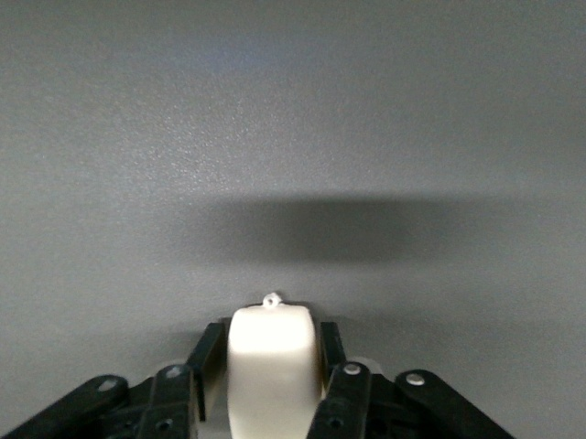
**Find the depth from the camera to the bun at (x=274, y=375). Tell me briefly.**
Around 12.9 cm.

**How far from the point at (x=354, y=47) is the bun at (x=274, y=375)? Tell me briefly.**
Somewhere around 13.6 cm.

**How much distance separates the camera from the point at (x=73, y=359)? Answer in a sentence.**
I'd say 16.0 cm.

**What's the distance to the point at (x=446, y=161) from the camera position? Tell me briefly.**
Maybe 15.5 cm.

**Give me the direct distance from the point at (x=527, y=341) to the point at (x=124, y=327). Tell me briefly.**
Just about 18.7 cm.

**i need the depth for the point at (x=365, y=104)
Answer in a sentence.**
That's 15.2 cm.

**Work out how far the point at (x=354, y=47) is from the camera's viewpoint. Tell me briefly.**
Roughly 14.9 cm from the viewpoint.

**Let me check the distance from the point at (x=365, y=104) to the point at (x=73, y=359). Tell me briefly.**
Straight line: 17.3 cm.

